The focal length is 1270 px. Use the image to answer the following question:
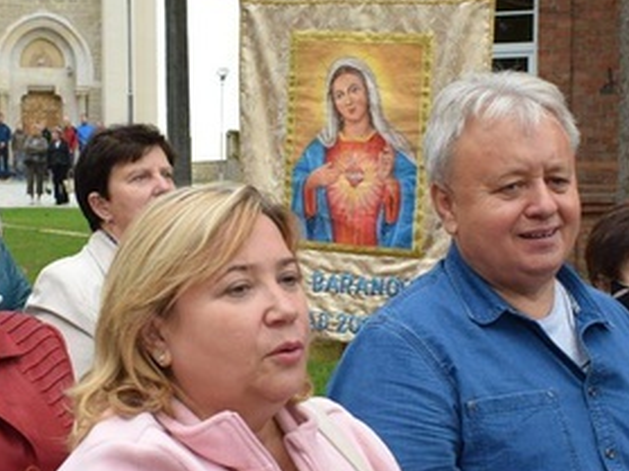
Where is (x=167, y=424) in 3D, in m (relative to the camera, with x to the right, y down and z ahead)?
(-0.20, 0.26, 1.76)

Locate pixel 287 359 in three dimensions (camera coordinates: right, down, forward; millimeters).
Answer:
(-40, 182, 1862)

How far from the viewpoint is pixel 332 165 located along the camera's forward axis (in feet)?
30.5

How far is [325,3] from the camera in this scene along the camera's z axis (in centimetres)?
908

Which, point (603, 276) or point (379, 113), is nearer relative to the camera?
point (603, 276)

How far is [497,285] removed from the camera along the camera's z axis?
2513mm

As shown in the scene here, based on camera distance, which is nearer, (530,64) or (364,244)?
(364,244)

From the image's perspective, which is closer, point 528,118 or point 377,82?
point 528,118

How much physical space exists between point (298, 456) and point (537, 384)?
0.66m

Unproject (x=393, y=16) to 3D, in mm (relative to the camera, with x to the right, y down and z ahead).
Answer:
(543, -1507, 8896)

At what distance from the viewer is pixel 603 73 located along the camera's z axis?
1379 cm

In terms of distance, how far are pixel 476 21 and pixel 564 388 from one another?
255 inches

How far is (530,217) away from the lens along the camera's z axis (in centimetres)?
244

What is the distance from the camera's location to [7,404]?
2.97 meters

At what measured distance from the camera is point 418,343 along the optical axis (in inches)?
93.2

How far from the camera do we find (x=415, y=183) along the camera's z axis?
29.7 feet

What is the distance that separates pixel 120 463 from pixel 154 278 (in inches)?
11.9

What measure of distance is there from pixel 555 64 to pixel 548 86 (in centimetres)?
1172

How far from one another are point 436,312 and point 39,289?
65.2 inches

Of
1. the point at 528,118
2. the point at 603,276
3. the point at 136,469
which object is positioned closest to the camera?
the point at 136,469

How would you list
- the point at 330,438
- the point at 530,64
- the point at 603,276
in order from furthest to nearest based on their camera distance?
the point at 530,64 → the point at 603,276 → the point at 330,438

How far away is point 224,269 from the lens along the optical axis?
1.85m

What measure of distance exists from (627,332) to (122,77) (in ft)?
121
